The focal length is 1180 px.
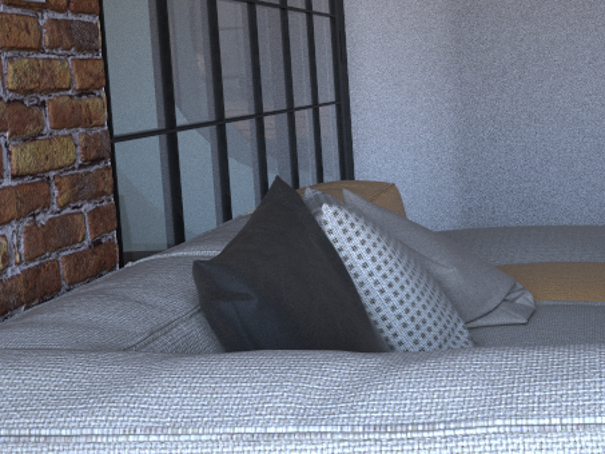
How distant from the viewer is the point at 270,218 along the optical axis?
1844mm

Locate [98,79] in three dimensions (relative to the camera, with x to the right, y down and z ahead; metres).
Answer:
(-0.36, -0.27, 2.17)

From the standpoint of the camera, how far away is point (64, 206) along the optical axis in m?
2.02

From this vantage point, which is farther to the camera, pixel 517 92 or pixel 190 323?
pixel 517 92

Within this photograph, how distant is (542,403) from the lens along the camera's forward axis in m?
1.01

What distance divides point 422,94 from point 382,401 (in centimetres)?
518

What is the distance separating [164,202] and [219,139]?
0.51 metres

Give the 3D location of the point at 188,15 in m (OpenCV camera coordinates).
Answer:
(-0.31, -0.58, 3.29)

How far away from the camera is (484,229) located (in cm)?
384

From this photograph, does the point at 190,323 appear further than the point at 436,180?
No

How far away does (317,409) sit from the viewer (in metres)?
1.06

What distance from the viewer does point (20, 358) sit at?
1198 millimetres

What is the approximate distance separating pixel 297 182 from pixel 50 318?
2.91 metres

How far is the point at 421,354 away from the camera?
1.16 m

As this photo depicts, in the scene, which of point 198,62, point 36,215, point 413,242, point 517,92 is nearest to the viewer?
point 36,215

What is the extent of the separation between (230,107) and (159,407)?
2610 mm

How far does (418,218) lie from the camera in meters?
6.23

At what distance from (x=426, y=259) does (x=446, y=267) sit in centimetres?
7

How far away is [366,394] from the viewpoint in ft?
3.49

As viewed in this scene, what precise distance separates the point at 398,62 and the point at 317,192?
3.94 metres

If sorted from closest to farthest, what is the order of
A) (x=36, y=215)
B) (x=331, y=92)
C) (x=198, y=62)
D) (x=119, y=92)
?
(x=36, y=215) → (x=119, y=92) → (x=198, y=62) → (x=331, y=92)

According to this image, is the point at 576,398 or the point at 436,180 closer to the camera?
the point at 576,398

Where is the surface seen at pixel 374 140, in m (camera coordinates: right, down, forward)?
(0.38, -0.45, 6.22)
